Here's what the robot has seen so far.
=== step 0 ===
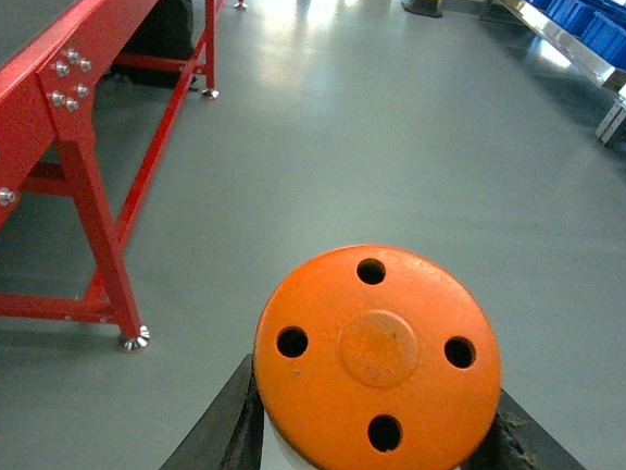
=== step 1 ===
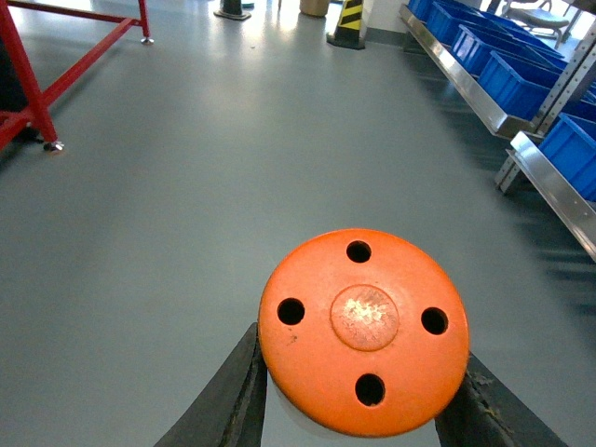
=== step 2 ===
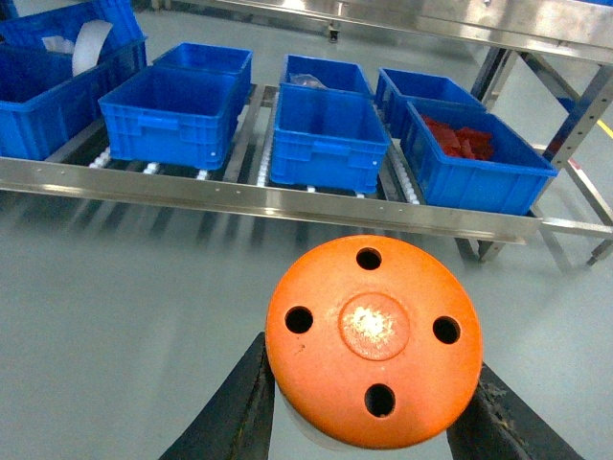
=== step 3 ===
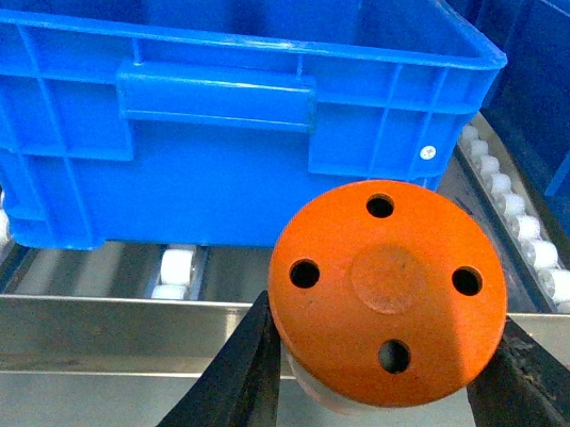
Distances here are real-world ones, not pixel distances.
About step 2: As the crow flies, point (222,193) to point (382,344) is 103.6 centimetres.
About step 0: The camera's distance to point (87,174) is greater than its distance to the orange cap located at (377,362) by 62.4 centimetres.
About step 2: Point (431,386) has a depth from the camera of 6.9 centimetres.
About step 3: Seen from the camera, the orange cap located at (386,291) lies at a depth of 7.0 centimetres.
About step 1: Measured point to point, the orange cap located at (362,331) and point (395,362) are 0.8 centimetres apart.
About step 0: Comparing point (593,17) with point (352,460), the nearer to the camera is point (352,460).
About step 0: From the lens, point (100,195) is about 75.8 centimetres away.
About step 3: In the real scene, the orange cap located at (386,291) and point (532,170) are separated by 44.0 centimetres, point to point.
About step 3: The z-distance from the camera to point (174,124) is 24.3 centimetres.
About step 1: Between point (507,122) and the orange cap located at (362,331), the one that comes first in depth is the orange cap located at (362,331).
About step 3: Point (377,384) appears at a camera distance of 6.7 centimetres.
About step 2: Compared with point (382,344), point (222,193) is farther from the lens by 99.2 centimetres.
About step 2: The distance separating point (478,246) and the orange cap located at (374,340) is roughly 164.0 centimetres.
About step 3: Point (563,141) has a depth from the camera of 39.2 centimetres.
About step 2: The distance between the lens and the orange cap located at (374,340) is 7.1 centimetres.
